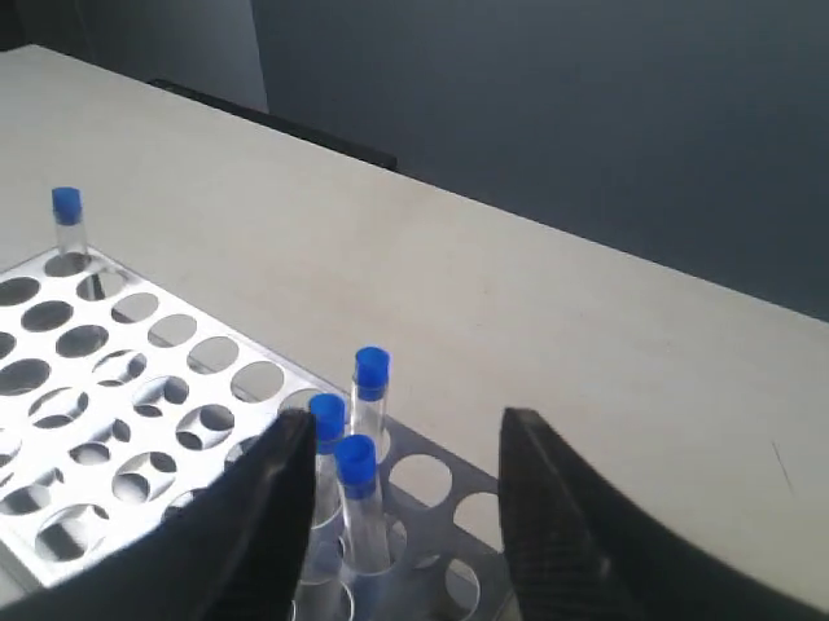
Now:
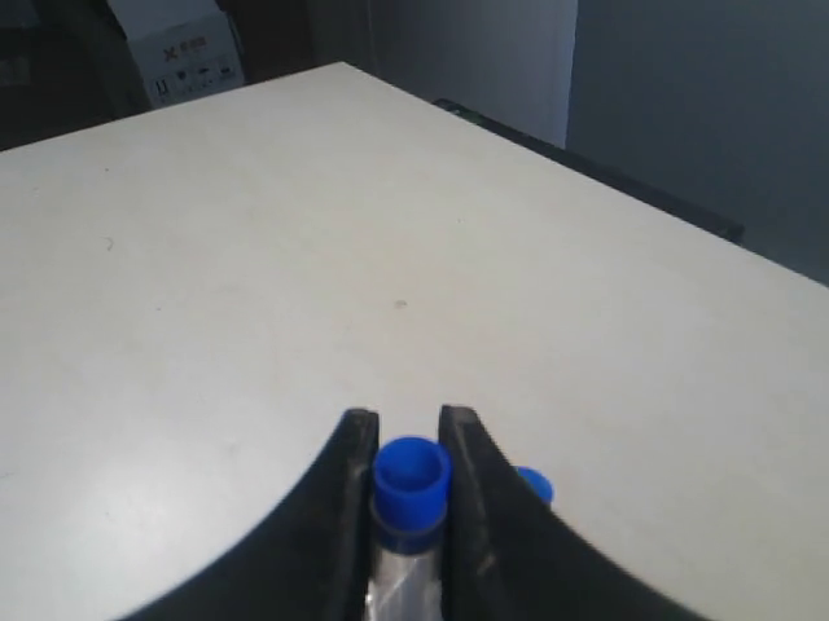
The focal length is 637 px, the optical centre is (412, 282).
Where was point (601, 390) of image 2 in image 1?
[216, 231]
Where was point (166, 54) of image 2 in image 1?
out of view
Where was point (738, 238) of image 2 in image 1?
[394, 166]
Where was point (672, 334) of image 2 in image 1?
[269, 198]
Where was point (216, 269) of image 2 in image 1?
out of view
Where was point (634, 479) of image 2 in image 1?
[226, 268]
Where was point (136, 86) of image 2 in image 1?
out of view
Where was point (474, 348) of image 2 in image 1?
[133, 222]
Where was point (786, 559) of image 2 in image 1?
[301, 286]
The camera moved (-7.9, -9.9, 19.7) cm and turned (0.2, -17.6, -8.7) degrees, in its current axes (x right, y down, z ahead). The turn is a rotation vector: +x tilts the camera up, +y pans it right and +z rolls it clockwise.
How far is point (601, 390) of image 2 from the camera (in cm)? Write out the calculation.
In image 1: (216, 231)
Lens distortion: small
Corrected for the turn = (216, 231) rotated by (-0.2, 17.6, 8.7) degrees = (426, 222)
Shift in x = 426 - 601 = -175 px
Pixels from centre = 426 - 412 = 14 px
Depth = (focal length * move right - pixels from centre * move ahead) / shift = (637 * (-7.9) - 14 * 19.7) / (-175) = (-5032.3 - 275.8) / (-175) = -5308.1 / (-175) = 30.3 cm
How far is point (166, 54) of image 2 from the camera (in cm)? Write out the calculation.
In image 1: out of view, so can't triangulate
Estimated depth ~ 127.0 cm
